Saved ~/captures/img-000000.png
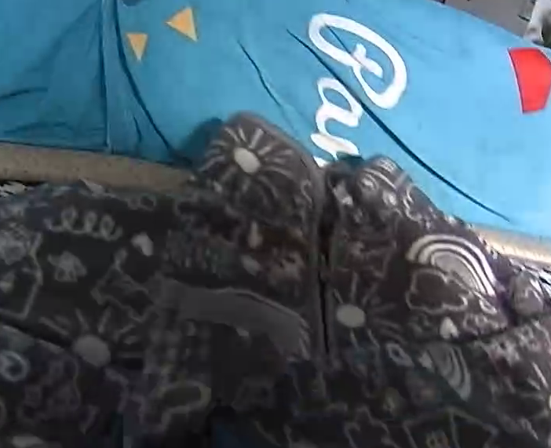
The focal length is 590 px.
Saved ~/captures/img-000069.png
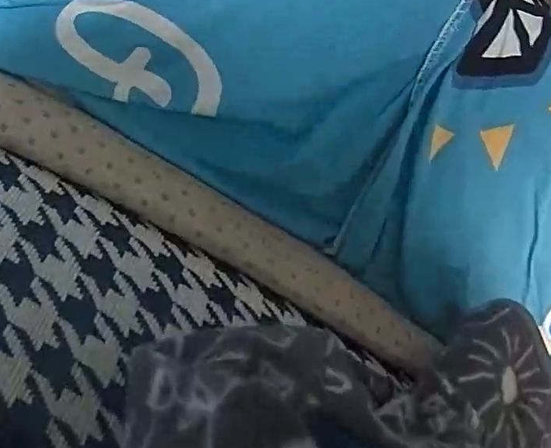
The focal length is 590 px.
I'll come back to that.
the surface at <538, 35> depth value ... 10.4 in.
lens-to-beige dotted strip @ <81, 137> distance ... 9.0 in.
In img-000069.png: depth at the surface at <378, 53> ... 9.7 in.
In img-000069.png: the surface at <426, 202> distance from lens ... 10.8 in.
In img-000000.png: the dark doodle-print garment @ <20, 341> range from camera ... 8.0 in.
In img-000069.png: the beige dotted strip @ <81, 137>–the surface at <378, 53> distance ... 5.1 in.
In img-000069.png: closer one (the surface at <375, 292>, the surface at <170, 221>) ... The surface at <170, 221>.
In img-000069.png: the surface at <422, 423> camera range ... 8.6 in.
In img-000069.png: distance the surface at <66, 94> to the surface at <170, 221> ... 2.8 in.
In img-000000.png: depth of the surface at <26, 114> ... 14.1 in.
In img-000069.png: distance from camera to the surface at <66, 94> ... 9.2 in.
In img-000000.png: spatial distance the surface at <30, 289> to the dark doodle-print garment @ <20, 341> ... 1.4 in.
